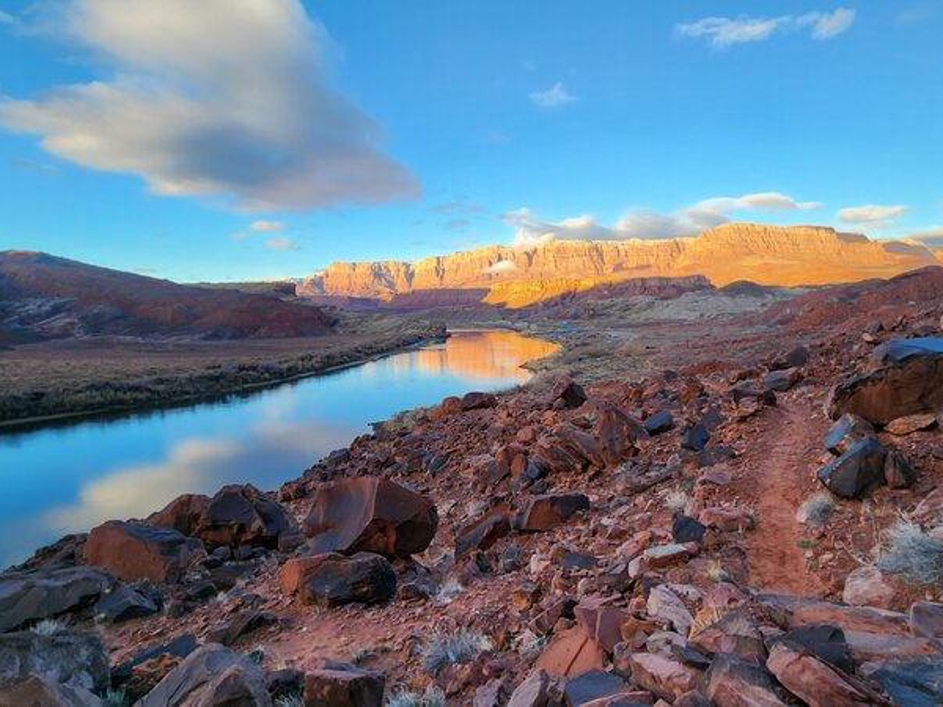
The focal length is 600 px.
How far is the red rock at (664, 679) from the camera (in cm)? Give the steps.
Opposite edges: (627, 660), (694, 690)
Physical size ≈ 34.2 cm
Apparent size = √((694 − 627)² + (690 − 660)²) = 73 px
Depth = focal length × physical size ÷ apparent size = 600 × 34.2 ÷ 73 = 281.1 cm
